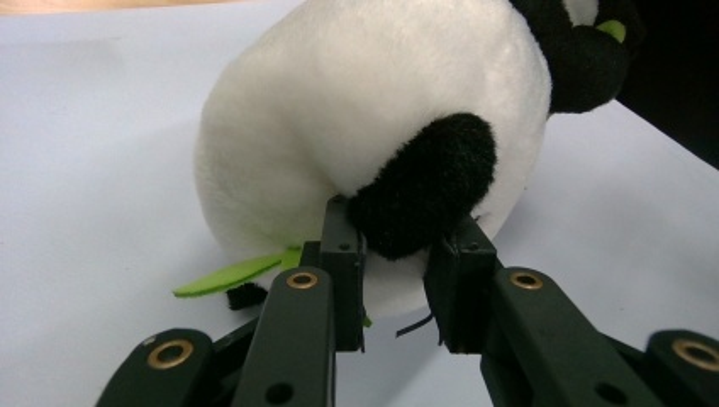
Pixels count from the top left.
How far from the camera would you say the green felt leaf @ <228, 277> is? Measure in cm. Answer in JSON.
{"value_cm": 12}
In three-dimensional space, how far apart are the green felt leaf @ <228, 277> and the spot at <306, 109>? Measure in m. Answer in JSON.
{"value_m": 0.06}
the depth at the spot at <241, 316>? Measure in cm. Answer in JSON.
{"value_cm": 16}
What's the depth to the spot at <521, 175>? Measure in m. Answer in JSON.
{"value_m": 0.11}
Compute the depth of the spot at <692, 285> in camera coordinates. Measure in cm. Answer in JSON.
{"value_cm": 27}
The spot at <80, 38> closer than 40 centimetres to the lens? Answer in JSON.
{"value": true}
